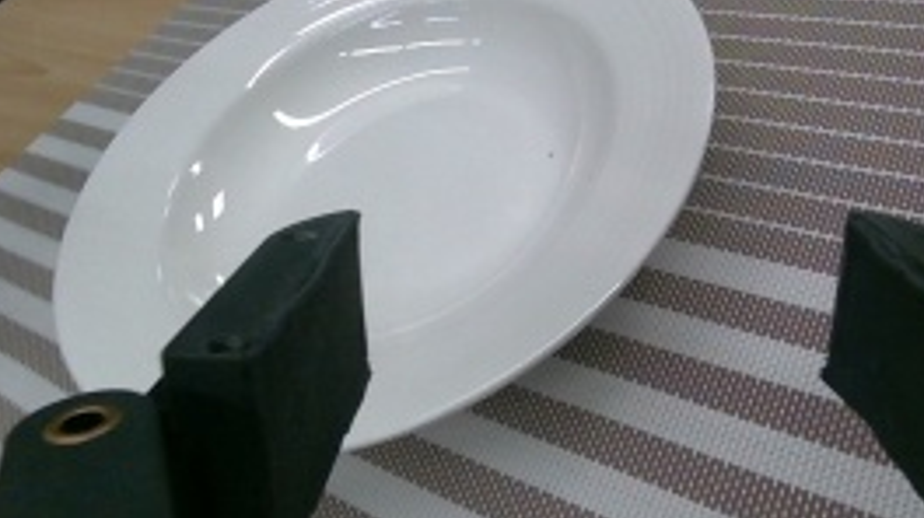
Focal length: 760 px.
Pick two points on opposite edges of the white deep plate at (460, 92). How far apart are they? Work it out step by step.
Actual span ≈ 19.7 cm
Opposite edges: (64, 354), (706, 33)
Span in pixels = sqrt((706 - 64)^2 + (354 - 33)^2) = 718 px
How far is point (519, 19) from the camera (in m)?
0.260
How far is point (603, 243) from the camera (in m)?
0.180
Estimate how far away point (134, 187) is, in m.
0.254
